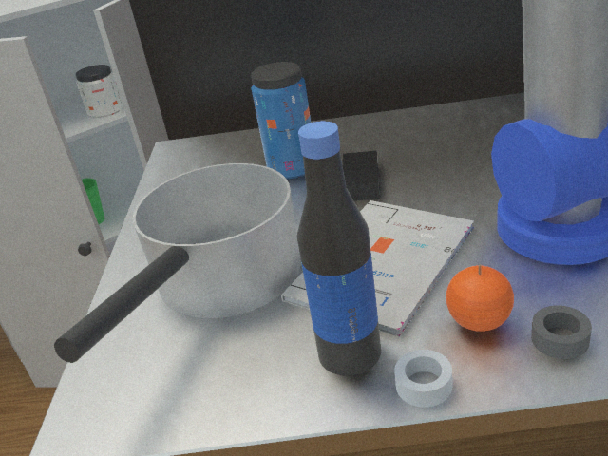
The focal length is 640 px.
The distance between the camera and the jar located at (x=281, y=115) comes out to 33.6 inches.
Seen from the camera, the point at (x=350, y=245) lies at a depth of 20.0 inches.
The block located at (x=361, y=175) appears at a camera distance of 33.1 inches.
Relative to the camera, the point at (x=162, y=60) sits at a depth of 44.9 inches.
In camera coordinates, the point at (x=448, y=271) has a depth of 27.0 inches.
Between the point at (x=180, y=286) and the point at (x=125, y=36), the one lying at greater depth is the point at (x=125, y=36).
